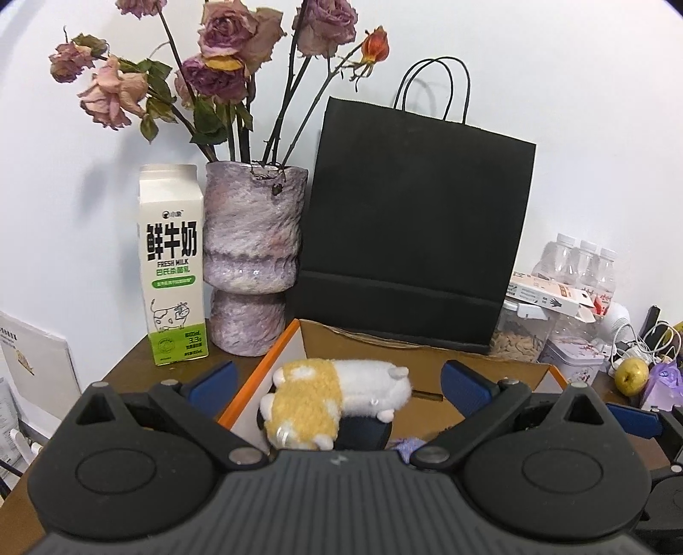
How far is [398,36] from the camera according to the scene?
1.195 feet

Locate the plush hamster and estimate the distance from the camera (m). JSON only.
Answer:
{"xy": [337, 401], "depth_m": 0.245}

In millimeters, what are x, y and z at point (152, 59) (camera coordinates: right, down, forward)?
(-315, -379, 364)

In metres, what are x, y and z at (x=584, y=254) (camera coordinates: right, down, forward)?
(0.432, -0.053, 0.439)

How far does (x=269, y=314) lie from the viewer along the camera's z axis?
0.394 metres

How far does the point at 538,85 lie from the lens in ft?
1.225

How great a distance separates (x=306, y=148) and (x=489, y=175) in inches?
9.85

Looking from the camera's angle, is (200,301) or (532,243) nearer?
(200,301)

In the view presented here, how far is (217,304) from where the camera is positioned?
38.9 cm

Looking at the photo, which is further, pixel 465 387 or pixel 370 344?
pixel 370 344

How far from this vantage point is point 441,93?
394 millimetres

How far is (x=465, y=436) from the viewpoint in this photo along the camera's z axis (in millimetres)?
66

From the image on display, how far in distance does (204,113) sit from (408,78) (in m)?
0.288

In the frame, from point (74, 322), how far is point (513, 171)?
2.760ft

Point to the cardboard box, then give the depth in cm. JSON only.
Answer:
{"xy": [273, 363], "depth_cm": 28.6}

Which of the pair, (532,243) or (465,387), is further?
(532,243)

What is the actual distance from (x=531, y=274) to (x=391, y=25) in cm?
46.8

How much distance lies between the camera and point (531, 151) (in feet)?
0.986

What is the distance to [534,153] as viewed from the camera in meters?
0.300
